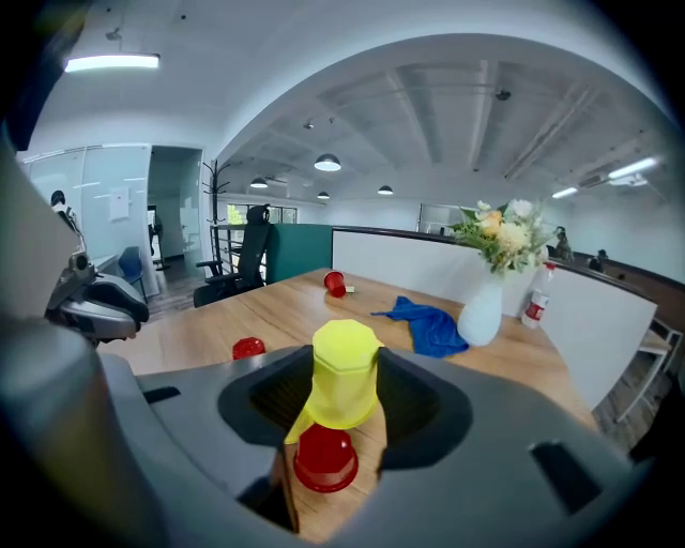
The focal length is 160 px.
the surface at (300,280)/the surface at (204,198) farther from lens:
The surface at (204,198).
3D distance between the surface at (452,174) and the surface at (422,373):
590 cm.
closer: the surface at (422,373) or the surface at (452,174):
The surface at (422,373).
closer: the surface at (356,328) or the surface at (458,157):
The surface at (356,328).
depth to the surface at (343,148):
383 cm.
